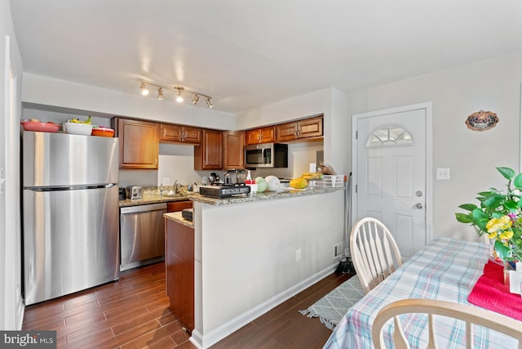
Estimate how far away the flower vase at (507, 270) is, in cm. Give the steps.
Edges: (510, 262), (508, 284)
True size ≈ 10.3 cm
Size in pixels = √((510 − 508)² + (284 − 262)²) = 22 px
Focal length ≈ 250 px
Distance = focal length × true size / size in pixels = 250 × 10.3 / 22 = 117.0 cm
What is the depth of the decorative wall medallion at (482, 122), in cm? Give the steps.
Edges: (465, 124), (498, 116)
True size ≈ 31.8 cm
Size in pixels = √((498 − 465)² + (124 − 116)²) = 34 px
Distance = focal length × true size / size in pixels = 250 × 31.8 / 34 = 233.8 cm
